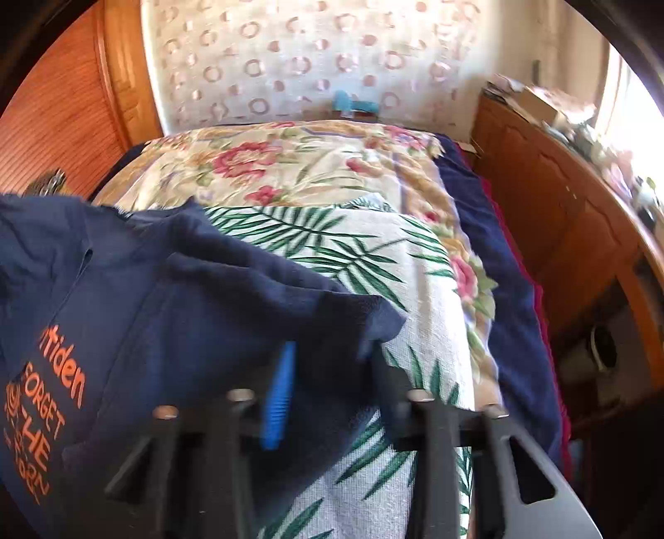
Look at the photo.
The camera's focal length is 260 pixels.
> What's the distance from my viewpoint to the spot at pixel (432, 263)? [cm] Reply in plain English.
The distance from the camera to the spot at pixel (432, 263) is 17.0 cm.
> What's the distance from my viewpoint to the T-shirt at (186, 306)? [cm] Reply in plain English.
The distance from the camera to the T-shirt at (186, 306) is 14.2 cm.
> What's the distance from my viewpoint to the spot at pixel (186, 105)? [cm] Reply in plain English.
The distance from the camera to the spot at pixel (186, 105) is 140.3 cm.
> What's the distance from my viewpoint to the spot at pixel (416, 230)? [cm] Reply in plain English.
The distance from the camera to the spot at pixel (416, 230) is 18.9 cm.
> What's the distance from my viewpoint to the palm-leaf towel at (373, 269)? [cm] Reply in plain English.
The distance from the camera to the palm-leaf towel at (373, 269) is 16.8 cm.
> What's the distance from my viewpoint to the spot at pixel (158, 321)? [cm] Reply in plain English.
The distance from the camera to the spot at pixel (158, 321) is 13.4 cm.
